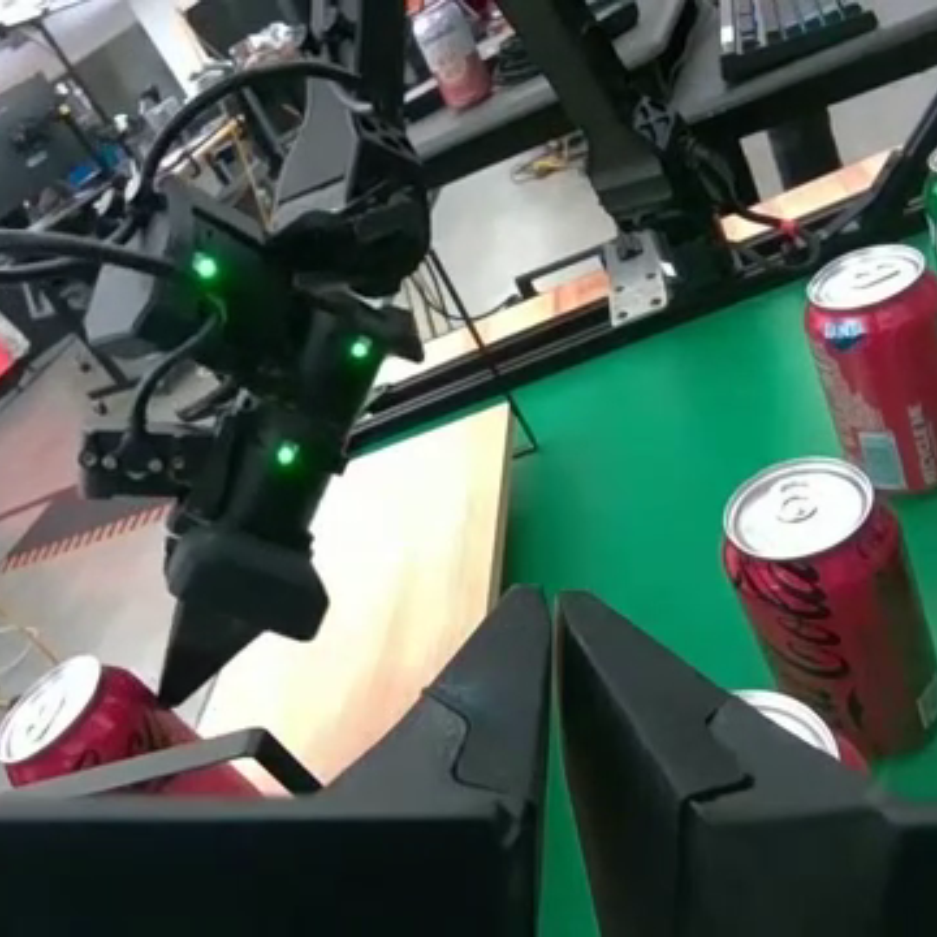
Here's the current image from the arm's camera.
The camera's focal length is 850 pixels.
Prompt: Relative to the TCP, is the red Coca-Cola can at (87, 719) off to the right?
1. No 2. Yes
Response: 1. No

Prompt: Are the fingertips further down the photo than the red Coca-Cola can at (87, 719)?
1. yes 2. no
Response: 2. no

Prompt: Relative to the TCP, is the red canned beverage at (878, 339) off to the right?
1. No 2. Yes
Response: 2. Yes

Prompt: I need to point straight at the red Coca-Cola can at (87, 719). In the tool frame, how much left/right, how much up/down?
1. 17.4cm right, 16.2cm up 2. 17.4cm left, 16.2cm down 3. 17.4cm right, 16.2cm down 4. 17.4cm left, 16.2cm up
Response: 2. 17.4cm left, 16.2cm down

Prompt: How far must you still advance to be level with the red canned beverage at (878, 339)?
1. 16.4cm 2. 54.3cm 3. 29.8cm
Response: 3. 29.8cm

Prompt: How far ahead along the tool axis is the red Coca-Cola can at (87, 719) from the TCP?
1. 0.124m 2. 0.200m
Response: 2. 0.200m

